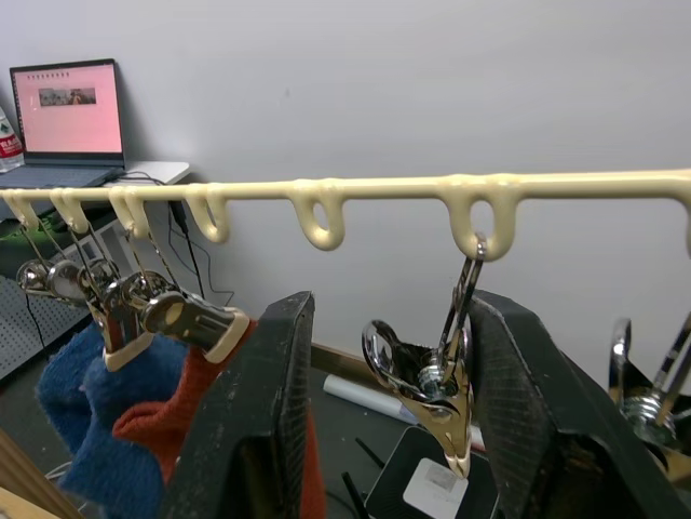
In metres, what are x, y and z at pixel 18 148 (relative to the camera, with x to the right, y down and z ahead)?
(-0.817, -0.264, 1.041)

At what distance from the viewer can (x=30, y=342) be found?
127.8 centimetres

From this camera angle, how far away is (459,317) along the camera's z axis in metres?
0.10

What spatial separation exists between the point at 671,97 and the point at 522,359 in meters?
0.61

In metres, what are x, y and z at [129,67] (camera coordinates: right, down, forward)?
(-0.456, -0.391, 0.876)

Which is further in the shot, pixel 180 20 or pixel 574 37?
pixel 180 20

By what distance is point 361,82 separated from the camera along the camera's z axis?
0.68m

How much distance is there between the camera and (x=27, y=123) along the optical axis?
3.310 feet

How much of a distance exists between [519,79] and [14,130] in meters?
1.19

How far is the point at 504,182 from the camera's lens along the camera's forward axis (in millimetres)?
85

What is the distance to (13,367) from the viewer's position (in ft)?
4.08

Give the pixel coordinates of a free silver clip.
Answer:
(432, 384)

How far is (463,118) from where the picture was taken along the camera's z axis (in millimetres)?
636

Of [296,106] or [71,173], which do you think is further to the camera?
[71,173]

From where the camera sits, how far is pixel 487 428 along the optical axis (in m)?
0.08

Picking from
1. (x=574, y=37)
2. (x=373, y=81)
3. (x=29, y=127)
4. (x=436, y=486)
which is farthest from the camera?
(x=29, y=127)

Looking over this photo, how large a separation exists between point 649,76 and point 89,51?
3.349ft

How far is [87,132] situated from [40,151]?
0.17m
